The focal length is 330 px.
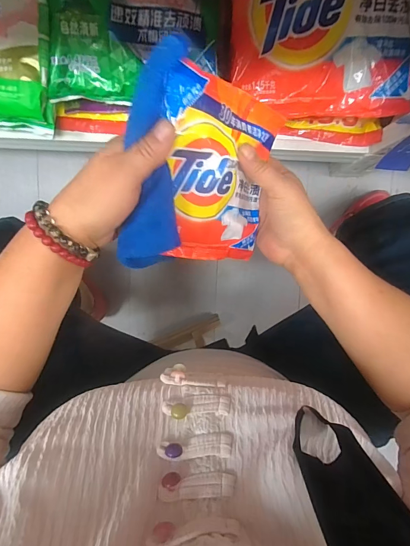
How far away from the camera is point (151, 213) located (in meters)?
0.29

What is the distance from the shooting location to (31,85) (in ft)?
1.54

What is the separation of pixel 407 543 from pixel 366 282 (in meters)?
0.21

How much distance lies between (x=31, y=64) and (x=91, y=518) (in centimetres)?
52.5

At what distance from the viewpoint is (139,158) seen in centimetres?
26.4

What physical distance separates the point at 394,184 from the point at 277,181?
0.60m

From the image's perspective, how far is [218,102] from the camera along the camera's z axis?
301 millimetres

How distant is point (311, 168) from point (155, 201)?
0.57 metres

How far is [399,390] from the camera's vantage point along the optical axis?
0.941ft

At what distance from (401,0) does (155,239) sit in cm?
46.6

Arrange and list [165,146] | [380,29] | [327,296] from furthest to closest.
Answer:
[380,29] → [327,296] → [165,146]

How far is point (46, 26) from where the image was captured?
47.0 centimetres

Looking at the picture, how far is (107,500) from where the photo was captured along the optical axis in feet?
0.66

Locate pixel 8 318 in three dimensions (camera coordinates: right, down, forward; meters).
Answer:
(-0.155, 0.037, 0.269)

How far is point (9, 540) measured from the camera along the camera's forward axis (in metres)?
0.17

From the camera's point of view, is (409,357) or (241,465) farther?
(409,357)

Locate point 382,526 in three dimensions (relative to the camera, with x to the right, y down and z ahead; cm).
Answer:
(8.5, 12.2, 15.2)

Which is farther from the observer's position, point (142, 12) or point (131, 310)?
point (131, 310)

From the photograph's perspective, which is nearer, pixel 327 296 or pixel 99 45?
pixel 327 296

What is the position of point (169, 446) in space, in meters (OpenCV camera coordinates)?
(-0.024, 0.121, 0.228)

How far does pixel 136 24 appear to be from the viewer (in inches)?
18.88

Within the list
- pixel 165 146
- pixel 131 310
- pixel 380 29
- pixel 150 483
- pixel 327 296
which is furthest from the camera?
pixel 131 310

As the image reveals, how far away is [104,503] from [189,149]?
26.9cm
